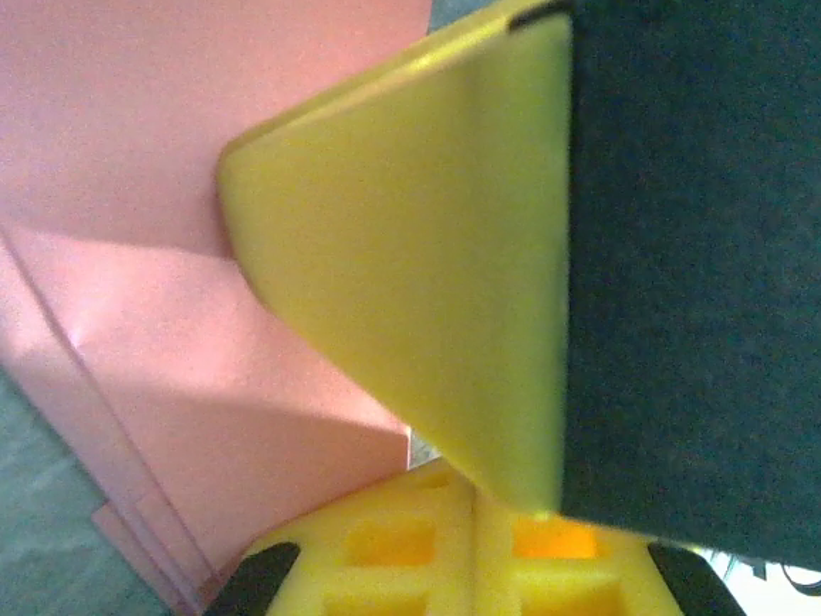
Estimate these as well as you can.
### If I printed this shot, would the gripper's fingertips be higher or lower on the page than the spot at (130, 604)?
Higher

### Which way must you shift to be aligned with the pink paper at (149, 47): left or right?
Left

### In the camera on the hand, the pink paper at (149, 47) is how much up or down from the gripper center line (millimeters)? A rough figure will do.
Up by 69 millimetres

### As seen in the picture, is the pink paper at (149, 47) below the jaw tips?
No

